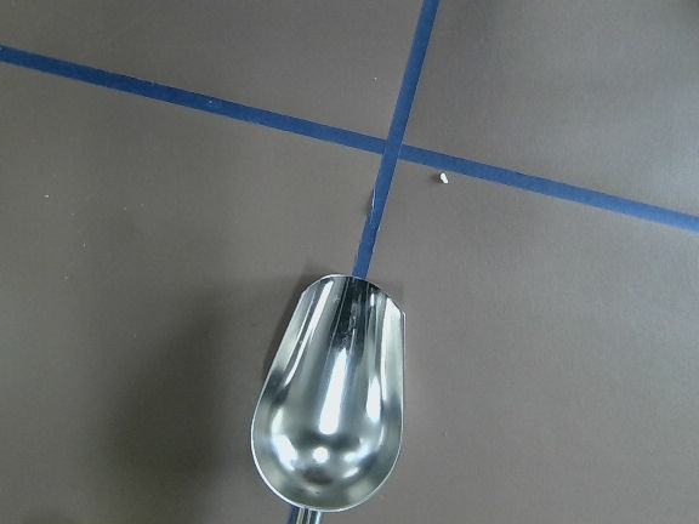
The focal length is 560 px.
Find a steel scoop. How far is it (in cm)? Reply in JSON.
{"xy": [328, 414], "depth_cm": 36.8}
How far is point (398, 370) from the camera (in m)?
0.378
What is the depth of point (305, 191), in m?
0.374
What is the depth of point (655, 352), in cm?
39.4
